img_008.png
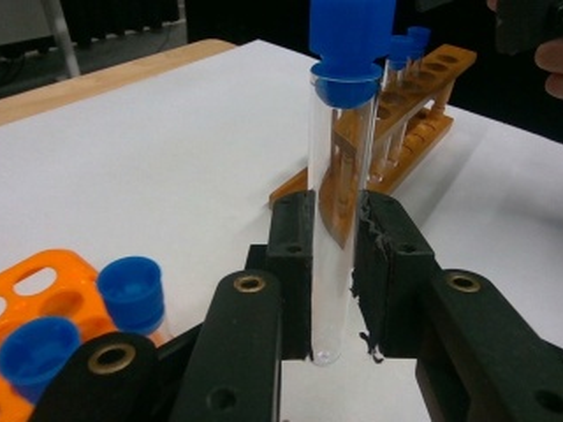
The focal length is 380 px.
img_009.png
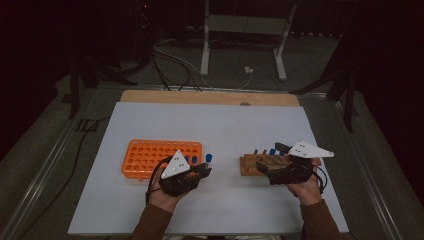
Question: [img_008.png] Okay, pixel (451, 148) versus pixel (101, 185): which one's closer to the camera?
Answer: Pixel (101, 185).

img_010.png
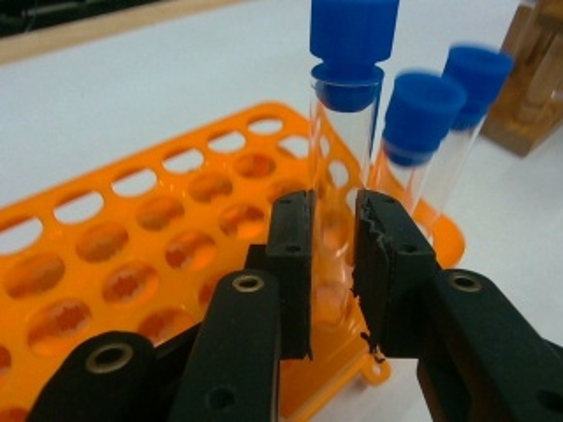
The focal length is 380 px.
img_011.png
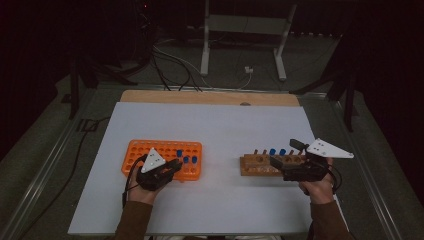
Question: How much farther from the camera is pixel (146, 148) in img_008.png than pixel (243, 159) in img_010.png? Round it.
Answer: 7in.

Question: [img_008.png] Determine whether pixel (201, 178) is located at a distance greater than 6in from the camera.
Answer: Yes.

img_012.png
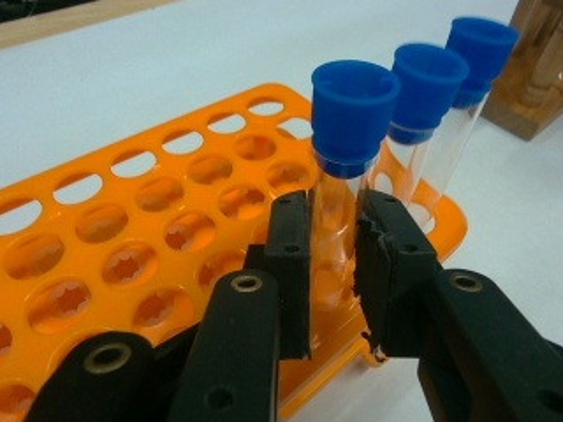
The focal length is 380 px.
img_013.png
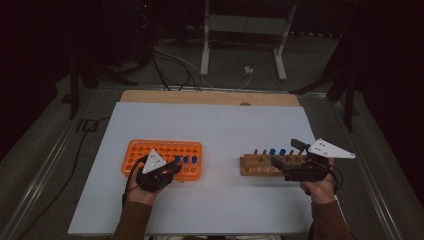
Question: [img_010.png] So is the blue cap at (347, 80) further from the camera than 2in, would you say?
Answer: Yes.

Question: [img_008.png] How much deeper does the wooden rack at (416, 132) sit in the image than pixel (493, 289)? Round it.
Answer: About 12in.

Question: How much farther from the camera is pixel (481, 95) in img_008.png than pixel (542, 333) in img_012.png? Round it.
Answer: 26in.

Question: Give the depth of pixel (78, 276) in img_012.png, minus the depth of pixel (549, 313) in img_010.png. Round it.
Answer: -2in.

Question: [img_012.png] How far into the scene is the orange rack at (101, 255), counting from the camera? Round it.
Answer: About 5in.

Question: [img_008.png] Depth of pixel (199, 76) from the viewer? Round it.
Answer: About 19in.

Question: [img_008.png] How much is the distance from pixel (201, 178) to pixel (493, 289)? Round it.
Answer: About 11in.

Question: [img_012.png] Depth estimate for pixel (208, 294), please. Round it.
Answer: About 5in.

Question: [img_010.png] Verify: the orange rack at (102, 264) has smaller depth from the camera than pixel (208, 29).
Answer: Yes.

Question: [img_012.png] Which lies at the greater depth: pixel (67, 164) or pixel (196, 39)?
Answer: Pixel (196, 39).

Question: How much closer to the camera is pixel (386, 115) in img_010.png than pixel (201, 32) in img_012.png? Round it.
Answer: 10in.

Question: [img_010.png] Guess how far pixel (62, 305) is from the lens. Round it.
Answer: About 5in.

